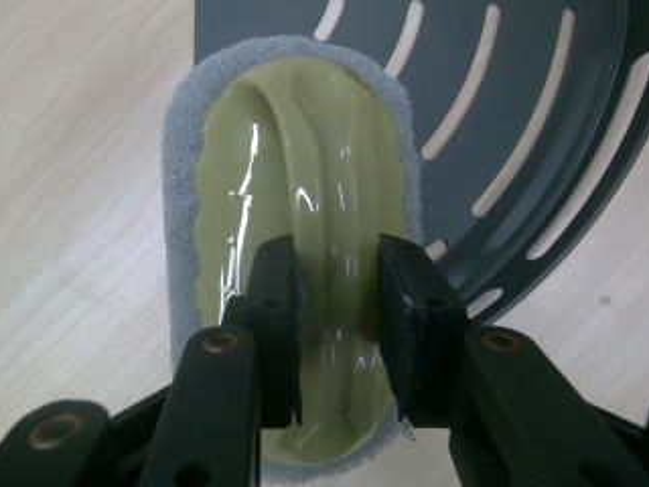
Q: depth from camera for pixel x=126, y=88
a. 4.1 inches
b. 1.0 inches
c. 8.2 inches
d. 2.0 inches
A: c. 8.2 inches
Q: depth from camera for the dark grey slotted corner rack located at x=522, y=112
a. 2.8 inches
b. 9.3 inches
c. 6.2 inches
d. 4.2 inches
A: b. 9.3 inches
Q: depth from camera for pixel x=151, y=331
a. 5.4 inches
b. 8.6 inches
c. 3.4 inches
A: b. 8.6 inches
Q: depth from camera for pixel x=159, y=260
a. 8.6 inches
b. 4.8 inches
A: a. 8.6 inches
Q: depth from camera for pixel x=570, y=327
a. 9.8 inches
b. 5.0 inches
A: a. 9.8 inches
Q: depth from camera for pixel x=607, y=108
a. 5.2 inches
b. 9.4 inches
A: b. 9.4 inches
